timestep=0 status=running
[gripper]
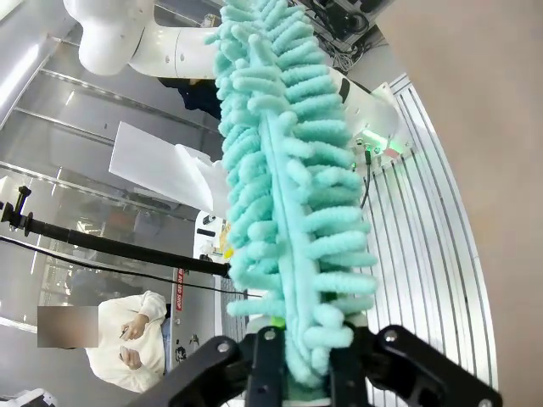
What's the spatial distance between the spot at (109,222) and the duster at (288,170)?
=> 286.8 centimeters
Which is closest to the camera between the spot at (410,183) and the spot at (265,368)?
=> The spot at (265,368)
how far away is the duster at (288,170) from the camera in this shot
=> 11.0 centimeters
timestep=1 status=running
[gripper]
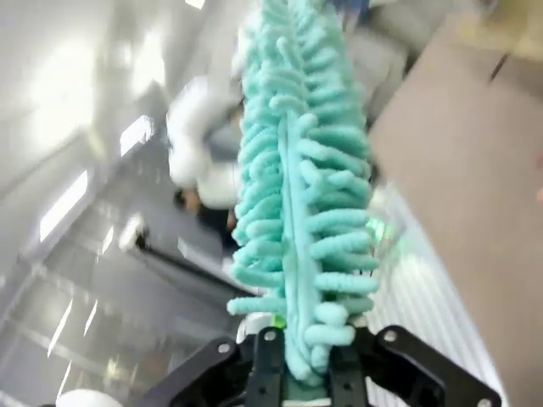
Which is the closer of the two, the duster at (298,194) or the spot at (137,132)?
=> The duster at (298,194)
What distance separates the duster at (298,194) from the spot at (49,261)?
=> 351.9 centimeters
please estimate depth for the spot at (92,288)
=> 275.1 centimeters
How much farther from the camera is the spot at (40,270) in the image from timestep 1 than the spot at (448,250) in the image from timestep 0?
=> 206.7 centimeters
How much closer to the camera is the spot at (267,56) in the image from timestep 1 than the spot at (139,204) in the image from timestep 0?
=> 266.5 centimeters
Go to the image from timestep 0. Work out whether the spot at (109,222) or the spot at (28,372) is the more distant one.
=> The spot at (109,222)
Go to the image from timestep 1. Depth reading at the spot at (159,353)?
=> 262.8 centimeters
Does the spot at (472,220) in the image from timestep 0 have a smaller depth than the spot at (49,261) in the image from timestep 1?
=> Yep
